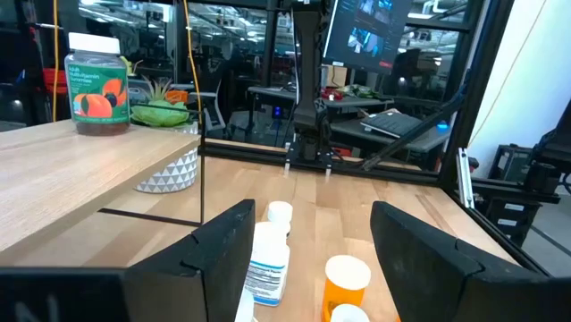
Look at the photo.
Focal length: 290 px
1. Work out how far pixel x=403, y=86 is from the camera's viewpoint.
A) 16.4 meters
B) 35.0 meters
C) 3.6 meters
D) 7.7 meters
C)
2. Which is more close to camera, pixel x=27, y=68 or pixel x=525, y=63?
A) pixel x=525, y=63
B) pixel x=27, y=68
B)
3. In terms of depth, which comes first from the camera: pixel x=176, y=64 or pixel x=4, y=207?
A) pixel x=4, y=207
B) pixel x=176, y=64
A)
4. From pixel x=4, y=207, how far is pixel x=176, y=64?
A) 6.9 meters
B) 3.5 meters
C) 13.8 meters
B)
5. Please tell me whether pixel x=448, y=208 or pixel x=225, y=293 is farther from the camera.
A) pixel x=448, y=208
B) pixel x=225, y=293
A)
6. What's the straight distance from pixel x=403, y=86 over to pixel x=525, y=63?
A) 0.6 meters
B) 0.9 meters
C) 1.3 meters
C)
